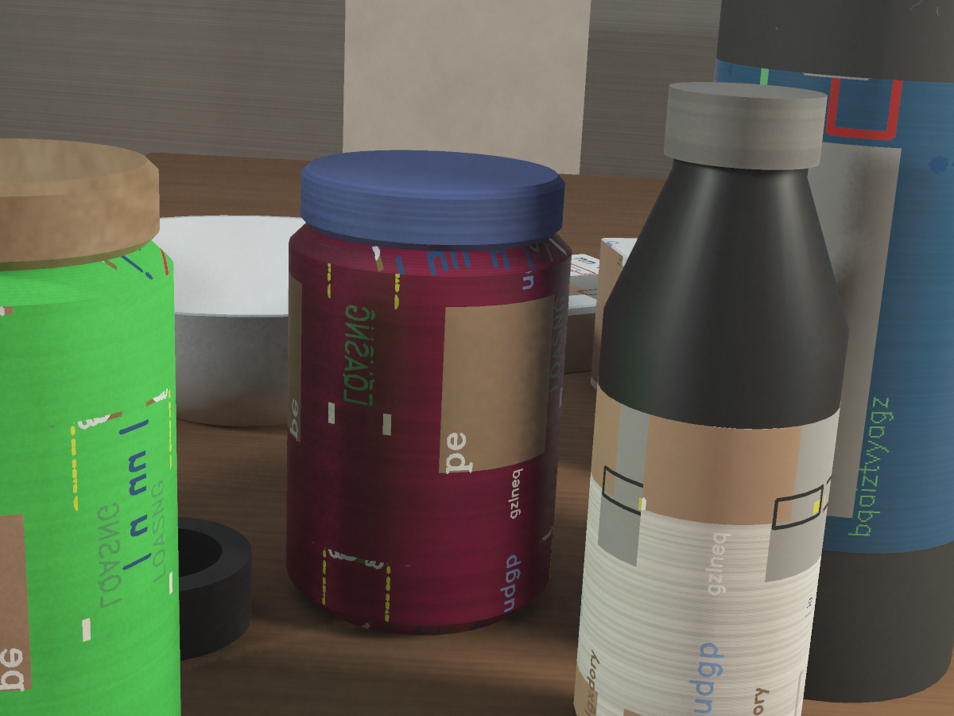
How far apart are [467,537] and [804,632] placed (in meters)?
0.098

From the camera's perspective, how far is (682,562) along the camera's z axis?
268 mm

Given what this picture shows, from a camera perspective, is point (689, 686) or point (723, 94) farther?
point (689, 686)

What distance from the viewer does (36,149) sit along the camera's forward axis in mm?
266

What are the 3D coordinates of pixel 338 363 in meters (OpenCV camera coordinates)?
(-0.034, 0.001, 0.342)

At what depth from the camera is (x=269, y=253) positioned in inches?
24.07

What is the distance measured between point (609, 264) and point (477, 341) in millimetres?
223

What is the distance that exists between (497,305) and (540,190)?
0.101 ft

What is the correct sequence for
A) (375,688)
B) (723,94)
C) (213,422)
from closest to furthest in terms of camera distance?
(723,94) → (375,688) → (213,422)

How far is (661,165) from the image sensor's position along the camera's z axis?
8.943 ft

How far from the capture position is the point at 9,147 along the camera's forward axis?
266mm

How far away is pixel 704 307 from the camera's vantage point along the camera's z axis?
25.7cm

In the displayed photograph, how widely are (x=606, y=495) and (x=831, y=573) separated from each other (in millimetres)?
81

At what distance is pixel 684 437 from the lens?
26.2 centimetres

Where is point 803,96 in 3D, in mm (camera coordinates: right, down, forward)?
(61, -49, 258)

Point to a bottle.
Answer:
[715,422]

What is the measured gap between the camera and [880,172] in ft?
0.993

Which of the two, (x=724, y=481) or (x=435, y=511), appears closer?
(x=724, y=481)
